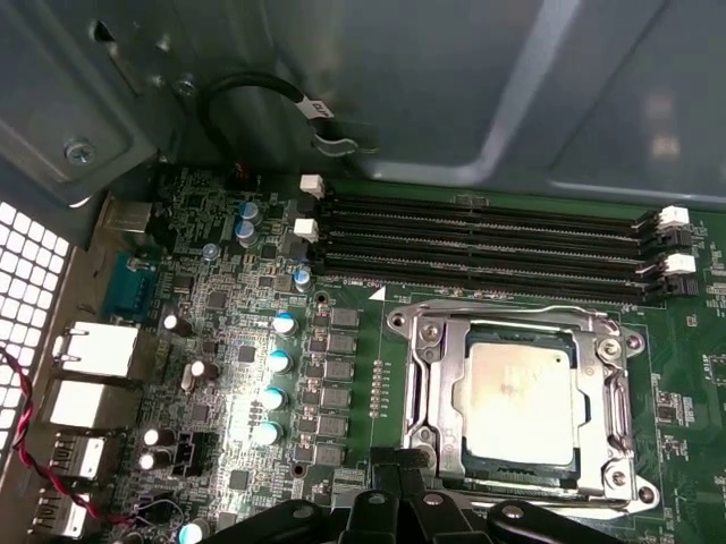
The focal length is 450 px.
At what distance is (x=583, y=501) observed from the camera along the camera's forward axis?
0.16 m

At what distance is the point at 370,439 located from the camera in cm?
16.8

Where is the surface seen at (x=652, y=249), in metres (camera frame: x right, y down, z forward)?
(0.118, -0.012, 0.181)

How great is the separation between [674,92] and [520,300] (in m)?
0.09

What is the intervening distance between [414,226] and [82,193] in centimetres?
12.4

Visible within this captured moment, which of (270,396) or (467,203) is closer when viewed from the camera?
(270,396)

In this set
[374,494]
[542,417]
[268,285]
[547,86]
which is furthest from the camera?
[268,285]

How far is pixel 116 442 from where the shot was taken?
16.1 centimetres

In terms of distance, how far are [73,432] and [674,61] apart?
22.4 cm

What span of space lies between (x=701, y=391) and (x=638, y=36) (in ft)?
0.44

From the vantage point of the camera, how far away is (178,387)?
17.5 centimetres

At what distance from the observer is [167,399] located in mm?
173

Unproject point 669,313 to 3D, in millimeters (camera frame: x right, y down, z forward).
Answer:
(126, 14, 182)

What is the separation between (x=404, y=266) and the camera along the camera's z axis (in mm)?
188

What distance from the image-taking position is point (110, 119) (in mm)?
131

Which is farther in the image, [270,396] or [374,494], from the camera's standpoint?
[270,396]

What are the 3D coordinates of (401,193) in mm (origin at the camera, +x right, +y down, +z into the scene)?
(17, -38, 201)

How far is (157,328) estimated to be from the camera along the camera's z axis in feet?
0.60

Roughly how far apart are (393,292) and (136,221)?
0.10 meters

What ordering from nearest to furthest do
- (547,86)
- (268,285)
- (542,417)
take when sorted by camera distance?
(547,86) < (542,417) < (268,285)

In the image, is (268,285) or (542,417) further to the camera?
(268,285)

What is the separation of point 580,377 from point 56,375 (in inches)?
7.30

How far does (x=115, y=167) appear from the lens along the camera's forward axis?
0.475 feet
